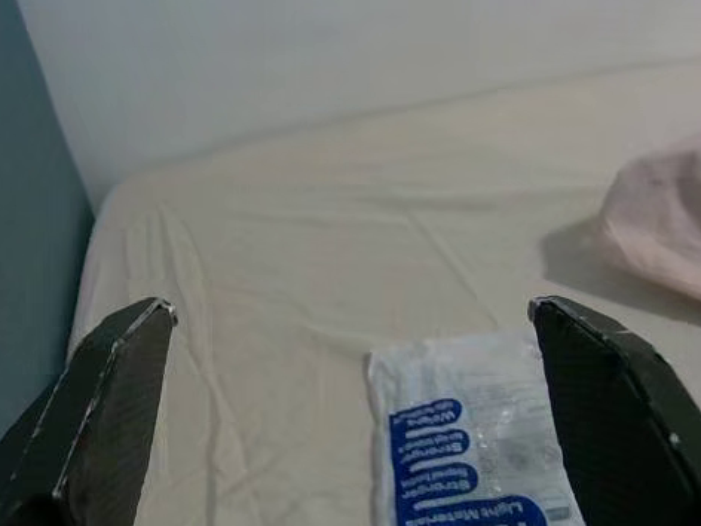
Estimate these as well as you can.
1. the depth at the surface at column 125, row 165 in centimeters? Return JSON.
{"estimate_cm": 80.9}
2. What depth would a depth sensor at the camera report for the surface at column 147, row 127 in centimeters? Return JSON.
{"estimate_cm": 78.9}
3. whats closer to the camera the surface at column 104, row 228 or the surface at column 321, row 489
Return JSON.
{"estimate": "surface at column 321, row 489"}
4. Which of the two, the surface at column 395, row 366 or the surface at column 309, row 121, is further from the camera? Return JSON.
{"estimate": "surface at column 309, row 121"}
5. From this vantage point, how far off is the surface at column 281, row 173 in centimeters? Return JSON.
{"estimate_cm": 78.1}
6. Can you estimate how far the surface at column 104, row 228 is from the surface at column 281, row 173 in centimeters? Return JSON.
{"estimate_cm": 22.9}
